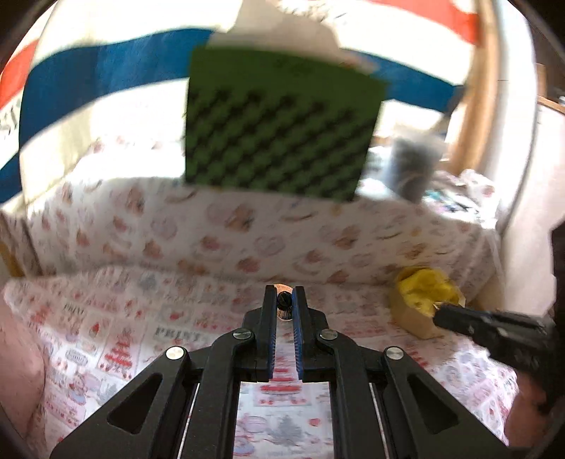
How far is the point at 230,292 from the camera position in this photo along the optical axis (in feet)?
0.885

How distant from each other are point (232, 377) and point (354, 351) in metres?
0.043

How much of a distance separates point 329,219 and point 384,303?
0.541ft

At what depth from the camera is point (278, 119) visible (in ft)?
0.528

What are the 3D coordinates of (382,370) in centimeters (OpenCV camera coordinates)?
(3.7, 4.8, 6.1)

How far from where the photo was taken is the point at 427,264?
315mm

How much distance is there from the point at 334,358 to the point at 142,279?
0.282 m

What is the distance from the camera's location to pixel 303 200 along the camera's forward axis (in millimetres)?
235

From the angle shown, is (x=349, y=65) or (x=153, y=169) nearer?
(x=349, y=65)

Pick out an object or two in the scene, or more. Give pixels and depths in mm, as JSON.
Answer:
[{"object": "green checkered box", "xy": [282, 124], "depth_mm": 163}]

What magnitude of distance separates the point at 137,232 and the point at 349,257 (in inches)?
11.34

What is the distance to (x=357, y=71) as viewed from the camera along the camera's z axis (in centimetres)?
13.5

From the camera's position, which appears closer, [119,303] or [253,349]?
[253,349]

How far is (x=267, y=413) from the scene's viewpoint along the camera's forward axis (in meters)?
0.151

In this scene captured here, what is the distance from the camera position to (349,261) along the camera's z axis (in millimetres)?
294

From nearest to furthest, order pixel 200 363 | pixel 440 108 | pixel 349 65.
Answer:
pixel 200 363 → pixel 349 65 → pixel 440 108

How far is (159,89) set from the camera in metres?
0.155

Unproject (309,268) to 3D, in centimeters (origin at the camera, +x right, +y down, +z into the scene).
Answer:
(3.9, 4.5, 29.6)
